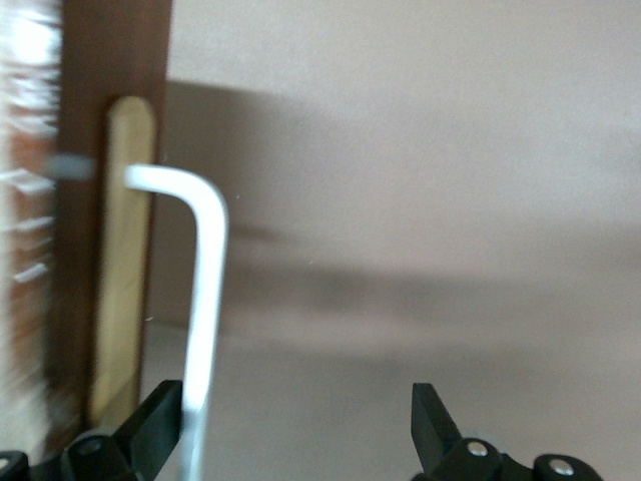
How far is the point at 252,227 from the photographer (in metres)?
0.274

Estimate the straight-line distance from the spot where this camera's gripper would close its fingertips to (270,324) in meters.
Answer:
0.125

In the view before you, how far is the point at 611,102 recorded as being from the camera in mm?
267

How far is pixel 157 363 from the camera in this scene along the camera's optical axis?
0.287m

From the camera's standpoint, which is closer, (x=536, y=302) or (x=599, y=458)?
(x=536, y=302)

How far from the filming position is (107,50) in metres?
0.128

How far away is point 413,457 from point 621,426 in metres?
0.168

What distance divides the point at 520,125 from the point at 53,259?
280 millimetres

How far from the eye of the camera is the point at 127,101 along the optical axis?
5.39 inches

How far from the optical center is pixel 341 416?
300 millimetres

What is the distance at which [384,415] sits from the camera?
0.987ft

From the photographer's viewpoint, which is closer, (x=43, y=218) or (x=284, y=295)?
(x=43, y=218)

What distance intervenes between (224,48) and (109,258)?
17.8 cm

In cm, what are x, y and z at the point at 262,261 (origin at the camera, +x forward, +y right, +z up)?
(27.8, -4.3, -1.2)

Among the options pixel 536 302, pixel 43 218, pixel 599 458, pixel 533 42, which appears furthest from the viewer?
pixel 599 458

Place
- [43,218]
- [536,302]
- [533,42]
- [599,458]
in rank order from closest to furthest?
1. [43,218]
2. [533,42]
3. [536,302]
4. [599,458]

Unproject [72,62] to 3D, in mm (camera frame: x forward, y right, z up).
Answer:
(114, -74, 54)

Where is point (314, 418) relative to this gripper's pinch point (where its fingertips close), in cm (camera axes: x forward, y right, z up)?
(13.5, 0.4, -7.2)

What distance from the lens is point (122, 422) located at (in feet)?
0.503

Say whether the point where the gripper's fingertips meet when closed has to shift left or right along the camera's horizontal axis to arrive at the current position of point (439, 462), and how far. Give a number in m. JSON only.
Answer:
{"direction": "right", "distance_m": 0.043}

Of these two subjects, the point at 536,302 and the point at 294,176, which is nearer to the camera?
the point at 294,176

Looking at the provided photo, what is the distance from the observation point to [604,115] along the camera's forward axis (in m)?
0.268

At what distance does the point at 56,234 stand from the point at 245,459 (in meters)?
0.253

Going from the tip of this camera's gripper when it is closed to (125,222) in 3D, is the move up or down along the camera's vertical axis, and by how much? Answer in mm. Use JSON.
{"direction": "up", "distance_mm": 70}

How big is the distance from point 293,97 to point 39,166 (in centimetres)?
18.0

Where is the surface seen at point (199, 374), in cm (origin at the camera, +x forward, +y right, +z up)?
(14.0, -4.5, -4.7)

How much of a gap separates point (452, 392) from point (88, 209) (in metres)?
0.277
